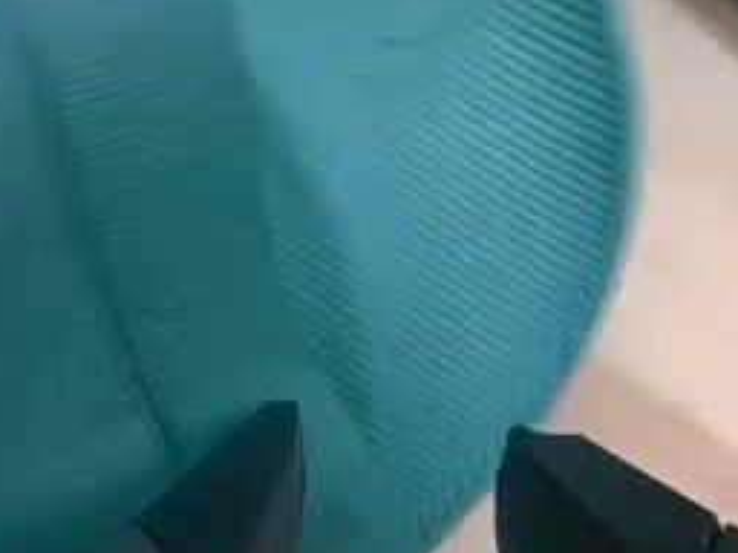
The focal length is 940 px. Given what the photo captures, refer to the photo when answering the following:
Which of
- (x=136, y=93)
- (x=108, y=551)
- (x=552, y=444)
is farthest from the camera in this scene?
(x=136, y=93)

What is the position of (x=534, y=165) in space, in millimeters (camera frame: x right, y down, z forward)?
(25, -17, 146)

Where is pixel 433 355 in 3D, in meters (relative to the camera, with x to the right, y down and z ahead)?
(0.010, 0.012, 0.143)

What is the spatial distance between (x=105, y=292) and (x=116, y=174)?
1.5cm

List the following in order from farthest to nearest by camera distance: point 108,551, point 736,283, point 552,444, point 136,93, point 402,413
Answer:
point 736,283 > point 402,413 > point 136,93 > point 552,444 > point 108,551

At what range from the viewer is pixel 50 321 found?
0.116m

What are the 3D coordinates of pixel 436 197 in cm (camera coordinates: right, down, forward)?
(1.0, -1.2, 14.2)

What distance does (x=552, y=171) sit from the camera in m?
0.147

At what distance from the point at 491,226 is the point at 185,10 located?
55mm

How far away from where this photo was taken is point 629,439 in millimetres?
162

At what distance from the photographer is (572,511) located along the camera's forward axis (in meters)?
0.081

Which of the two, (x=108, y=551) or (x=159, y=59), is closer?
(x=108, y=551)

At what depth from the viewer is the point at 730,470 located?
0.166 m

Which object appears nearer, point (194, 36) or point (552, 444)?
point (552, 444)

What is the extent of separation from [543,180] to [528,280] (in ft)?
0.051

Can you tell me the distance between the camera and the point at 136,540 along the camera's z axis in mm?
70

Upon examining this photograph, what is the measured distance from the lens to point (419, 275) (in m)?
0.142

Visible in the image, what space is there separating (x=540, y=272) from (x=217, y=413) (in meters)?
0.055

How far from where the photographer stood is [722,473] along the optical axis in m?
0.166

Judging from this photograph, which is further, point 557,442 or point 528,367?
point 528,367

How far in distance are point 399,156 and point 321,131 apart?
0.041 ft

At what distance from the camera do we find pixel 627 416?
162mm

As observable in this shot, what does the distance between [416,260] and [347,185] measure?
0.051ft
